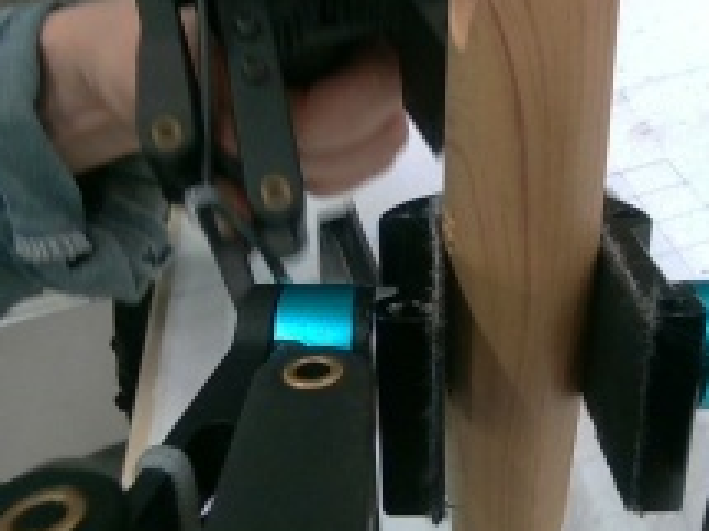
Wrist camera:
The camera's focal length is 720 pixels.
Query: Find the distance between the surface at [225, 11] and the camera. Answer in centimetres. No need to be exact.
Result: approximately 14 centimetres
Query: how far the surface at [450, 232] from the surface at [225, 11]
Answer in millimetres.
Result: approximately 80 millimetres
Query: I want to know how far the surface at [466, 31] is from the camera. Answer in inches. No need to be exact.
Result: approximately 3 inches
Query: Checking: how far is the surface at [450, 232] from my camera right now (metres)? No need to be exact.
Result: approximately 0.09 metres
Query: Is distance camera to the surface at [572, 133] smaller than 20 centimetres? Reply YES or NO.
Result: YES
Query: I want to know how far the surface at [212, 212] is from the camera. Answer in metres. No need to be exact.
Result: approximately 0.13 metres
